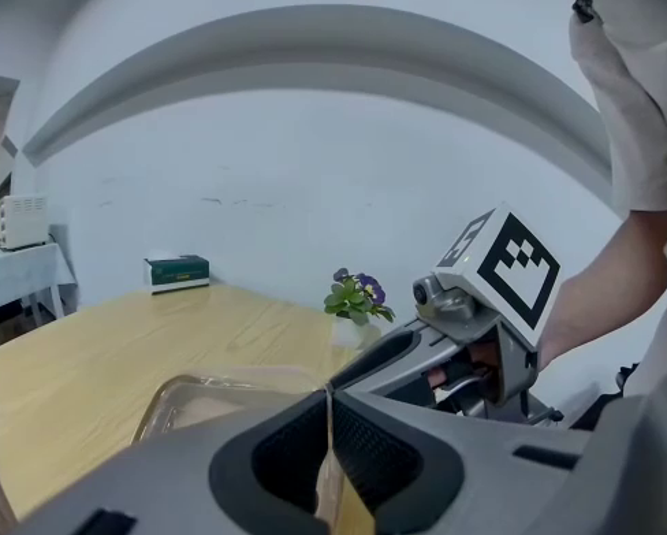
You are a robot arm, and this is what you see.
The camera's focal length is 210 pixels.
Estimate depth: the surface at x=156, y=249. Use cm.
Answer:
~60.1 cm
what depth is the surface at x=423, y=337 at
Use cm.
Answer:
~13.6 cm
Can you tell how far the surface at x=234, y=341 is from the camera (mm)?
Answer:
~326 mm
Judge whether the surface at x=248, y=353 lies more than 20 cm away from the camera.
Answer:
Yes
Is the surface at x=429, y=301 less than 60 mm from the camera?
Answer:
No
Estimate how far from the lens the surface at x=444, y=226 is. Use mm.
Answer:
~499 mm
